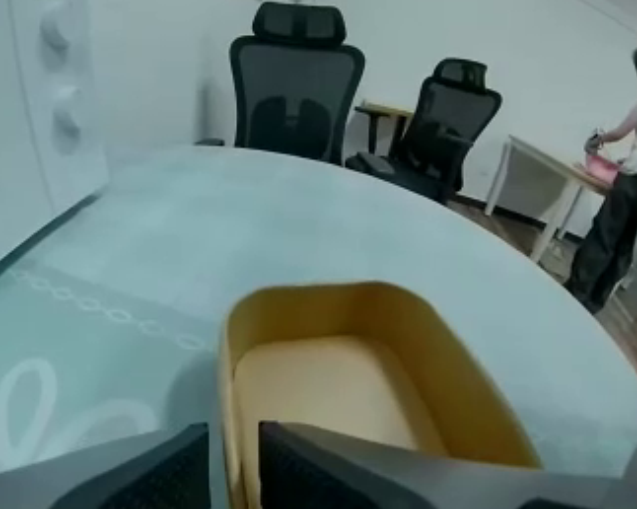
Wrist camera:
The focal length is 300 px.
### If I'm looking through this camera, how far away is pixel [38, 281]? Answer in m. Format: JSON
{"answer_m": 0.157}

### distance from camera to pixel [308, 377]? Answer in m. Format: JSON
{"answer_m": 0.149}

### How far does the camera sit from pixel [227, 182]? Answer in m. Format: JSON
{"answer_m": 0.367}

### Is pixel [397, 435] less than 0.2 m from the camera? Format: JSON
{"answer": true}

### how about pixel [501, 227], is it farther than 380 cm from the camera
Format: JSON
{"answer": false}

